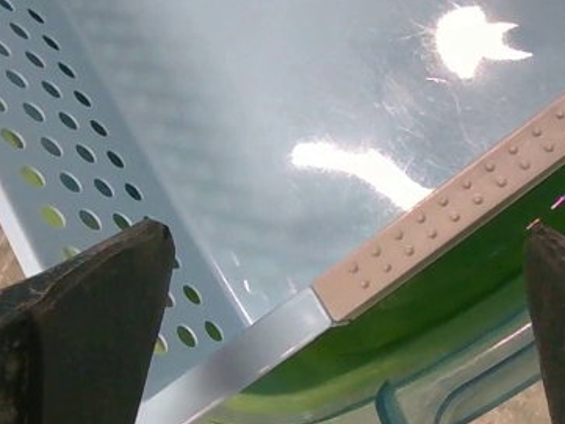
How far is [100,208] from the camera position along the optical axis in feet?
0.751

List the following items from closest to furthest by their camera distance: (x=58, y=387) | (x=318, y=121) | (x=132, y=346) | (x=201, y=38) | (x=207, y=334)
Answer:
(x=58, y=387), (x=132, y=346), (x=207, y=334), (x=318, y=121), (x=201, y=38)

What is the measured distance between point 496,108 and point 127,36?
0.512 ft

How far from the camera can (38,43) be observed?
26.9 centimetres

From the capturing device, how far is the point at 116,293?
124mm

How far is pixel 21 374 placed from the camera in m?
0.093

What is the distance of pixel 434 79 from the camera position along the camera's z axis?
238 millimetres

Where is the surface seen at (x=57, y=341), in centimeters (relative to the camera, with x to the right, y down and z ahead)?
(-3.1, 1.8, 10.2)

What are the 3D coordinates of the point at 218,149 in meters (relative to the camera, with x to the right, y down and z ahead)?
(-0.024, -0.025, 0.266)

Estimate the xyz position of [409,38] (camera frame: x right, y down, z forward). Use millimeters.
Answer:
(47, -64, 243)

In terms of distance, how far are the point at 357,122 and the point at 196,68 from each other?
0.236 feet

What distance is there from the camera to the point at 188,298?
23.6cm

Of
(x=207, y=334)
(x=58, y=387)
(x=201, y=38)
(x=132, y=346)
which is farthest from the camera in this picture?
(x=201, y=38)

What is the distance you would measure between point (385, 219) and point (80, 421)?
149 millimetres

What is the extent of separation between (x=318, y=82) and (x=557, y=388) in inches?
6.40

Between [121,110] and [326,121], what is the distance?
3.45 inches

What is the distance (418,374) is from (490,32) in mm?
126

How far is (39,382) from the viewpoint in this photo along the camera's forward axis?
9.8 cm

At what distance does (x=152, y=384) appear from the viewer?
192 mm

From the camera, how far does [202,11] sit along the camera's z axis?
10.90 inches

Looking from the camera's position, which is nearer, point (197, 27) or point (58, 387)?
point (58, 387)

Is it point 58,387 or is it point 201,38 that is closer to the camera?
point 58,387

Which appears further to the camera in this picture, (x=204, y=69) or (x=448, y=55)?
(x=204, y=69)
